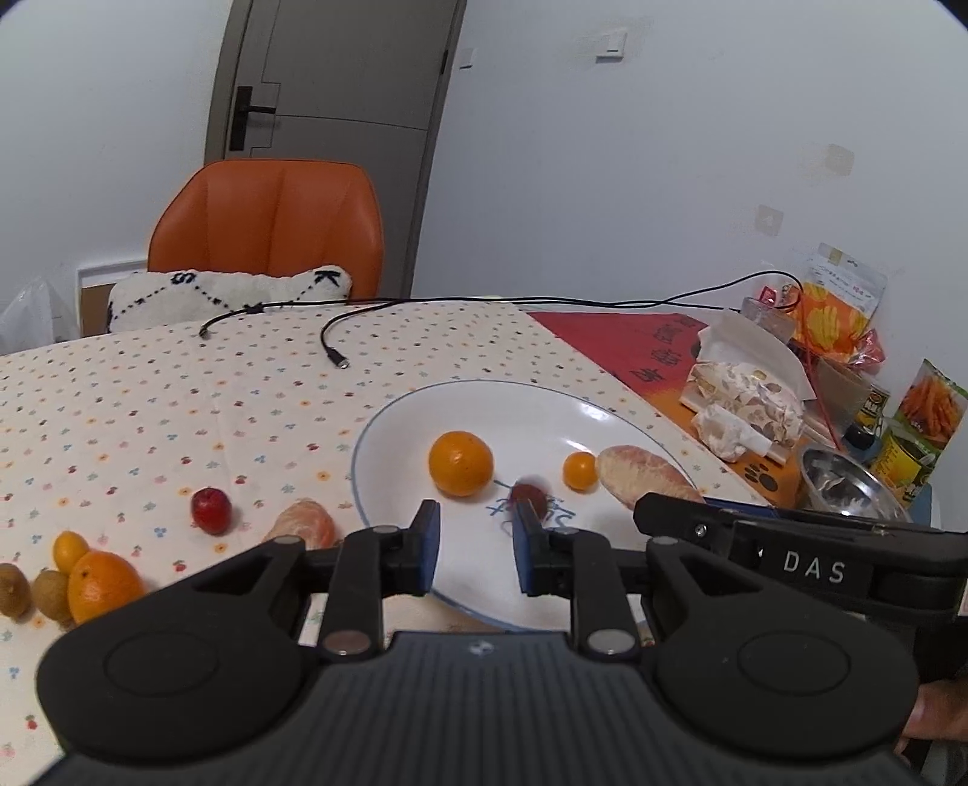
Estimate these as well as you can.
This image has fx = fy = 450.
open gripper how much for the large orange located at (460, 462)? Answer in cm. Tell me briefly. Around 3.8 cm across.
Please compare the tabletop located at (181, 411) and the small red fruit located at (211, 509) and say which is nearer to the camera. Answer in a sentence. I'd say the small red fruit.
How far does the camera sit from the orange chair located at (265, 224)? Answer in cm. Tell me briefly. 77.5 cm or so.
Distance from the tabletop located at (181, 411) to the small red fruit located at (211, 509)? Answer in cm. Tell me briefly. 12.9 cm or so.
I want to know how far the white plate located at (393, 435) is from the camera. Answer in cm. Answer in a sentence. It's roughly 26.6 cm from the lens.
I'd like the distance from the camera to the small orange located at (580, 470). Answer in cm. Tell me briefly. Somewhere near 28.6 cm.
